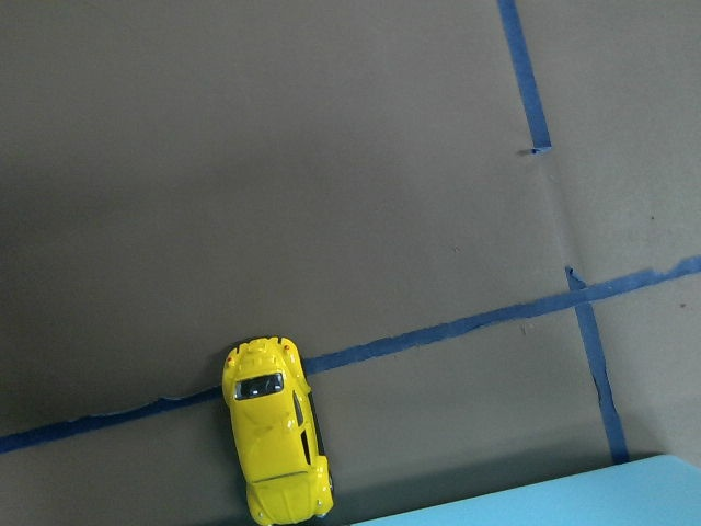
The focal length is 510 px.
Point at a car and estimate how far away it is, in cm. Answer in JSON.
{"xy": [266, 389], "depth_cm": 26.8}
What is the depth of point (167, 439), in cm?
30.4
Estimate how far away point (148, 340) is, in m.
0.302
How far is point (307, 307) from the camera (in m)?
0.302
